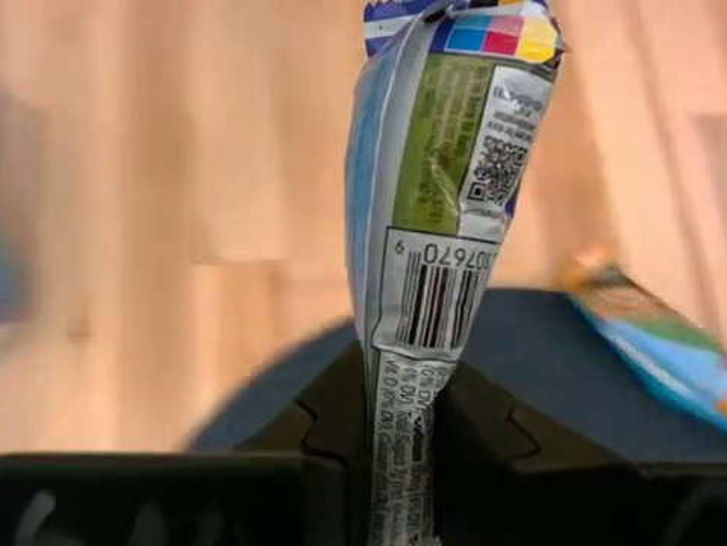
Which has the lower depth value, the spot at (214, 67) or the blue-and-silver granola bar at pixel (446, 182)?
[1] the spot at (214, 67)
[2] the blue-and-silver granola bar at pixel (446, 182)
2
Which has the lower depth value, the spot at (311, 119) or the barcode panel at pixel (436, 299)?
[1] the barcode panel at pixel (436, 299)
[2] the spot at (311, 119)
1
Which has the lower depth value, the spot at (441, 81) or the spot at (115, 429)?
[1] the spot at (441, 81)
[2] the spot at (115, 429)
1
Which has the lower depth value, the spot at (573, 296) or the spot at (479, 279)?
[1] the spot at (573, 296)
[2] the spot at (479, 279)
2
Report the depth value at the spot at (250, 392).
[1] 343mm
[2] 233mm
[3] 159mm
2
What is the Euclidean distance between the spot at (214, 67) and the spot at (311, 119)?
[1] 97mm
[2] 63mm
2
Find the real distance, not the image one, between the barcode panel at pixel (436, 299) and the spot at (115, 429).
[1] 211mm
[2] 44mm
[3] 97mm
1
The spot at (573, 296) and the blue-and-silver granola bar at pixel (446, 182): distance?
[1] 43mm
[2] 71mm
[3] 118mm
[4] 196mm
4
